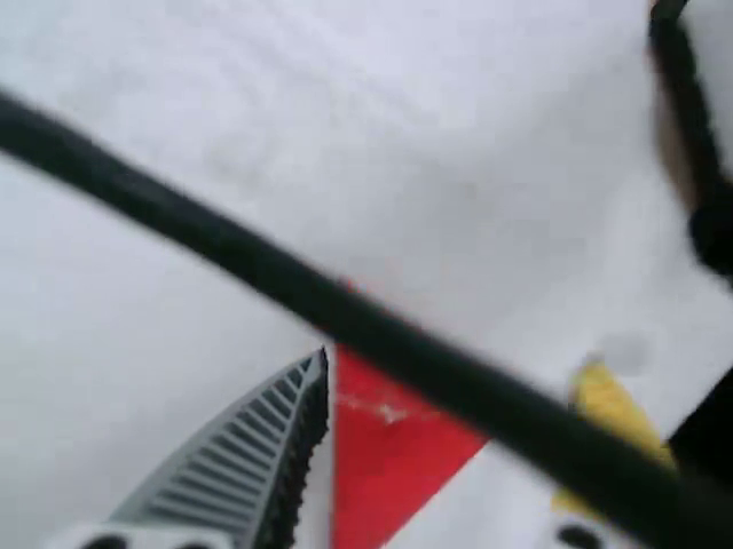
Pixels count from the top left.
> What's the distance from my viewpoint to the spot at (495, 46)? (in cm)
Approximately 13.4cm
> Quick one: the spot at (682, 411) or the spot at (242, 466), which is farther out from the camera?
The spot at (682, 411)
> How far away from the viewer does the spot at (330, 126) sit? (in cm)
Approximately 13.2cm
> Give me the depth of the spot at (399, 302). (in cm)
Approximately 14.7cm
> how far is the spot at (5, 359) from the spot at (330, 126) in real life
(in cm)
Approximately 10.2cm
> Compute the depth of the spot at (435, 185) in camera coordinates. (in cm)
Approximately 14.1cm
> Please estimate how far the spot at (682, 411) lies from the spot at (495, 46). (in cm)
Approximately 13.5cm
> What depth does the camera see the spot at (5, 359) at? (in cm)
Approximately 13.2cm
